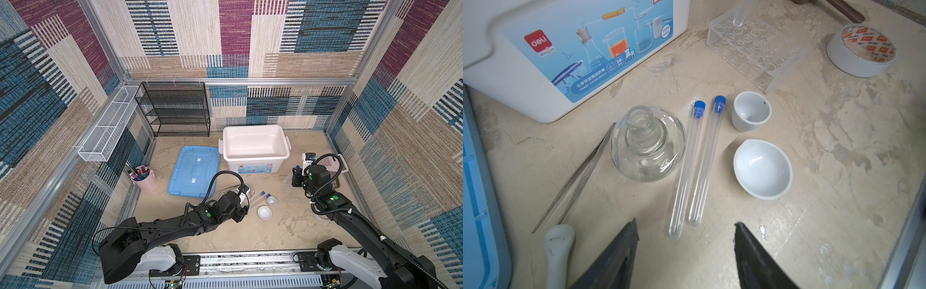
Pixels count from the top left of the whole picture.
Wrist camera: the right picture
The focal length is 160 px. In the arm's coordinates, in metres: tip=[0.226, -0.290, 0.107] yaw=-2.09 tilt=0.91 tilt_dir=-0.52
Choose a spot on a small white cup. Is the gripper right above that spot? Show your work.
Small white cup: at (751, 110)
Going straight down, the gripper lands at: (683, 228)
Gap right in the picture ~ 0.093 m
Gap up in the picture ~ 0.132 m
Picture right, in the arm's axes = (cos(yaw), sin(yaw)) = (cos(-2.09), sin(-2.09)) = (-0.496, -0.868)
Picture up, in the arm's axes = (-sin(yaw), cos(yaw)) = (0.868, -0.496)
Move = gap right * picture right + gap up * picture up = 0.093 * (-0.496, -0.868) + 0.132 * (0.868, -0.496) = (0.068, -0.146) m
Goal = tip + move = (0.226, -0.290) + (0.068, -0.146) = (0.294, -0.436) m
Distance to move = sqrt(0.068**2 + (-0.146)**2) = 0.161 m
Lined up (within 0.02 m)? 0.161 >= 0.02, so no
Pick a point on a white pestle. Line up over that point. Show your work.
White pestle: at (557, 247)
Going straight down, the gripper lands at: (683, 228)
Gap right in the picture ~ -0.119 m
Gap up in the picture ~ -0.014 m
Picture right, in the arm's axes = (cos(yaw), sin(yaw)) = (cos(-2.09), sin(-2.09)) = (-0.496, -0.868)
Picture up, in the arm's axes = (-sin(yaw), cos(yaw)) = (0.868, -0.496)
Move = gap right * picture right + gap up * picture up = -0.119 * (-0.496, -0.868) + (-0.014) * (0.868, -0.496) = (0.047, 0.110) m
Goal = tip + move = (0.226, -0.290) + (0.047, 0.110) = (0.273, -0.180) m
Distance to move = sqrt(0.047**2 + 0.110**2) = 0.120 m
Lined up to begin with (within 0.02 m)? 0.120 >= 0.02, so no
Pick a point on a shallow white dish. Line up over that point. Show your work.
Shallow white dish: at (762, 167)
Going straight down, the gripper lands at: (683, 228)
Gap right in the picture ~ 0.096 m
Gap up in the picture ~ 0.060 m
Picture right, in the arm's axes = (cos(yaw), sin(yaw)) = (cos(-2.09), sin(-2.09)) = (-0.496, -0.868)
Picture up, in the arm's axes = (-sin(yaw), cos(yaw)) = (0.868, -0.496)
Move = gap right * picture right + gap up * picture up = 0.096 * (-0.496, -0.868) + 0.060 * (0.868, -0.496) = (0.004, -0.113) m
Goal = tip + move = (0.226, -0.290) + (0.004, -0.113) = (0.230, -0.403) m
Distance to move = sqrt(0.004**2 + (-0.113)**2) = 0.113 m
Lined up to begin with (within 0.02 m)? 0.113 >= 0.02, so no
